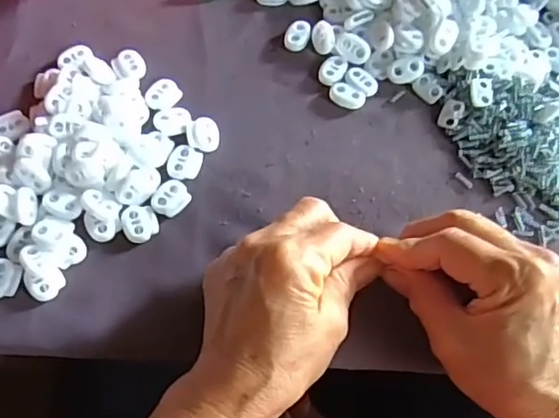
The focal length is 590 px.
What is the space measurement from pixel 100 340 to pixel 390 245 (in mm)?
162

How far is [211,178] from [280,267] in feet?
0.360

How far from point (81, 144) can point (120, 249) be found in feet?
0.213

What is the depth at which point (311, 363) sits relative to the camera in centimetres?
26.1

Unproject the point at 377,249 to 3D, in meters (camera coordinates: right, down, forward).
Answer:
(0.051, 0.022, 0.306)

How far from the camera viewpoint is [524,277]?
254mm

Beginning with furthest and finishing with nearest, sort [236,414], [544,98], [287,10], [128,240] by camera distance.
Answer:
[287,10] → [544,98] → [128,240] → [236,414]

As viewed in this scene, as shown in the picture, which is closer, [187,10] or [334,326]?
[334,326]

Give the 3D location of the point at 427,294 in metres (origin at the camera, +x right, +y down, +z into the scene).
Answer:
(0.073, 0.043, 0.291)

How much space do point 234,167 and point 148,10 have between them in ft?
0.449

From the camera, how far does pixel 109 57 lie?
38.5cm

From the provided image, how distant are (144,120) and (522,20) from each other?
244mm

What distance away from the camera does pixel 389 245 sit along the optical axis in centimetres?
30.2

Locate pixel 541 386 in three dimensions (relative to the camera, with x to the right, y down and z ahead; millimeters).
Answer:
(114, 78, 254)

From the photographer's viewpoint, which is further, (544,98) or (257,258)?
(544,98)

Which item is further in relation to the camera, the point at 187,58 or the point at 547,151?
the point at 187,58

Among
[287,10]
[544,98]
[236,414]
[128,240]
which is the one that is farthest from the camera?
[287,10]

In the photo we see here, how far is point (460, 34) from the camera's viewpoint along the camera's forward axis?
380mm

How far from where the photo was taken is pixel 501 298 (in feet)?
0.842

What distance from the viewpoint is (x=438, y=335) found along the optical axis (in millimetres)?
279

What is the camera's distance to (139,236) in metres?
0.330

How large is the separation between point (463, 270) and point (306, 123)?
0.468 feet

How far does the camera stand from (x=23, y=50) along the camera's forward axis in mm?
389
